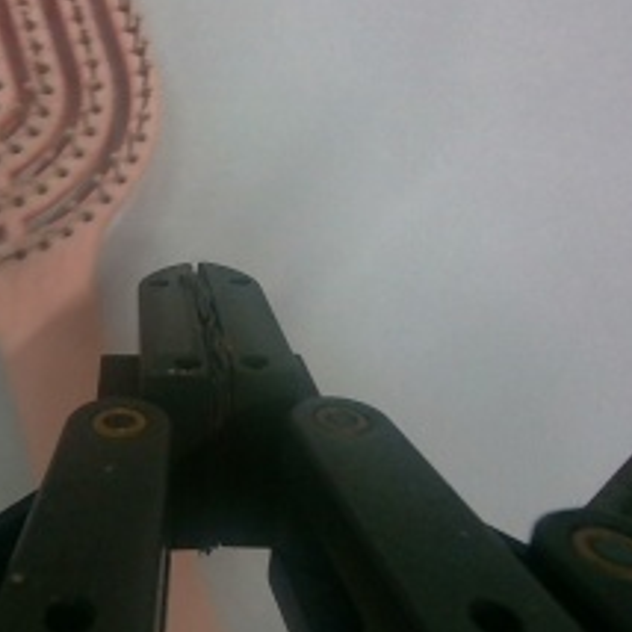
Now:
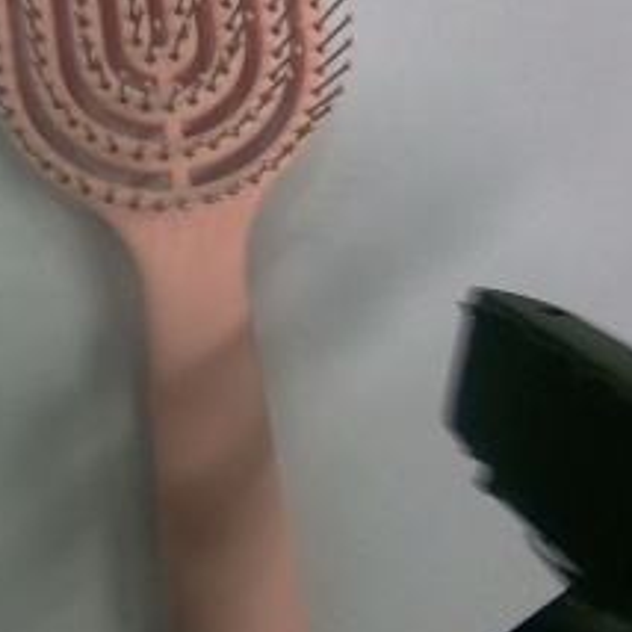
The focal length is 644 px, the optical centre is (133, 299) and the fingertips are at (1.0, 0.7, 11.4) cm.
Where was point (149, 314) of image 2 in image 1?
[3, 362]
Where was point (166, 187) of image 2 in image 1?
[1, 240]
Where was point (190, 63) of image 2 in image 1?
[10, 112]
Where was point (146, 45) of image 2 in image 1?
out of view
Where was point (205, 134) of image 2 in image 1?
[32, 180]
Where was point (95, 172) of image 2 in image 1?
out of view
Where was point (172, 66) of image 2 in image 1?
out of view
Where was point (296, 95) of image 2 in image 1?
[125, 123]
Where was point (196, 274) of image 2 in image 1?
[42, 319]
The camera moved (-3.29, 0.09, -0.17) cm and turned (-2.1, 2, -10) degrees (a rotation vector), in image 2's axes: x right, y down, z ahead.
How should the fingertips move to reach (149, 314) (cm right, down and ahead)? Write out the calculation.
In image 1: (3, 362)
Lens distortion: small
Without the rotation = (3, 362) rotated by (2.1, -2, 10) degrees = (-27, 313)
Disparity in x = -27 − 149 = -176 px
Pixels from centre = -27 − 133 = -160 px
Depth = (focal length × move right − pixels from centre × move ahead) / disparity = (644 × (-3.29) − (-160) × (-0.17)) / (-176) = (-2118.76 − 27.2) / (-176) = -2145.96 / (-176) = 12.2 cm
Right of the camera = (x − centre x) × depth / focal length = (149 − 133) × 12.2 / 644 = 0.3 cm
Down from the camera = (y − centre y) × depth / focal length = (314 − 299) × 12.2 / 644 = 0.3 cm
Offset = (right, down, depth) − fingertips = (0.3, 0.3, 12.2) − (1.0, 0.7, 11.4) = (-0.7, -0.4, 0.8) cm
Would closing now pinch that exact spot? maybe
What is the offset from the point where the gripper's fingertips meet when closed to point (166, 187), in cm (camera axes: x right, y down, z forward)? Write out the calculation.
In image 1: (1, 240)
Lens distortion: small
Without the rotation = (1, 240) rotated by (2.1, -2, 10) degrees = (-9, 191)
Disparity in x = -9 − 166 = -175 px
Pixels from centre = -9 − 133 = -142 px
Depth = (focal length × move right − pixels from centre × move ahead) / disparity = (644 × (-3.29) − (-142) × (-0.17)) / (-175) = (-2118.76 − 24.14) / (-175) = -2142.9 / (-175) = 12.2 cm
Right of the camera = (x − centre x) × depth / focal length = (166 − 133) × 12.2 / 644 = 0.6 cm
Down from the camera = (y − centre y) × depth / focal length = (187 − 299) × 12.2 / 644 = -2.1 cm
Offset = (right, down, depth) − fingertips = (0.6, -2.1, 12.2) − (1.0, 0.7, 11.4) = (-0.4, -2.8, 0.8) cm
Would closing now pinch that exact spot? no
